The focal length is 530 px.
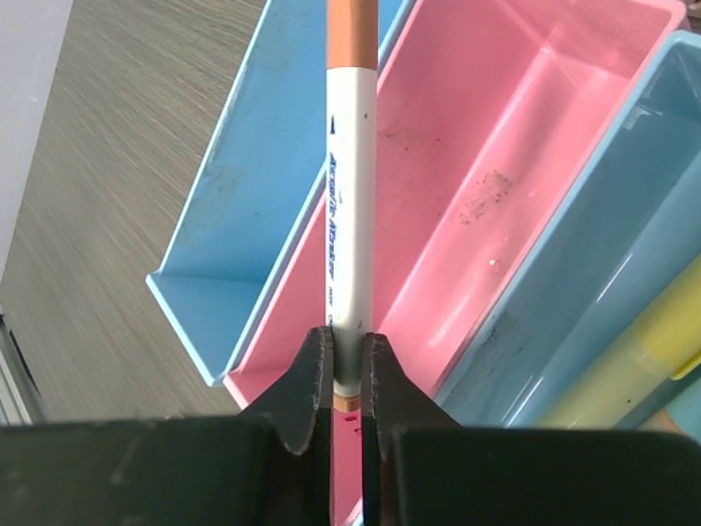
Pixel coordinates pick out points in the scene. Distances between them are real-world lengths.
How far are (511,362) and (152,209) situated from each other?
316 millimetres

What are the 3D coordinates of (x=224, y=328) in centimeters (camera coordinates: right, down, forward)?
(-5.5, 2.9, 23.2)

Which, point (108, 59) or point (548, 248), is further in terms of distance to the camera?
point (108, 59)

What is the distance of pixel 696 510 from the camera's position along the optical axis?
0.099ft

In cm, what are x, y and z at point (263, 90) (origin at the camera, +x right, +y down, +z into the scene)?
(-3.7, -7.3, 22.7)

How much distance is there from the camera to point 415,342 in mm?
232

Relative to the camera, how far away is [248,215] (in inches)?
10.19

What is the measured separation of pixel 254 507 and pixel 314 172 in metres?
0.236

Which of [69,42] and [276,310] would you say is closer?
[276,310]

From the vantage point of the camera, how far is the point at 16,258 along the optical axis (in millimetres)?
595

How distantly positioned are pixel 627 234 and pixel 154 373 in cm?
32.7

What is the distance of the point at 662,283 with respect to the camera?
173 millimetres

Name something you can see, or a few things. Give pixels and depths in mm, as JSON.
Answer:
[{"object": "blue bin", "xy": [267, 162], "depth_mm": 249}, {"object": "yellow highlighter", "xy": [684, 338], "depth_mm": 146}, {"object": "pink bin", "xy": [509, 162], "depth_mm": 210}]

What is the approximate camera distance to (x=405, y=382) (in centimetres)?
10.3

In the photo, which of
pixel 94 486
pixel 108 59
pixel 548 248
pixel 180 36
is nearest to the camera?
pixel 94 486

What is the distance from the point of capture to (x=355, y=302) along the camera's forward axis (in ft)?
0.482

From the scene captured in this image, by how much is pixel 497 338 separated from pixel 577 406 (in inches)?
2.04

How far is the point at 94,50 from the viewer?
1.620 ft
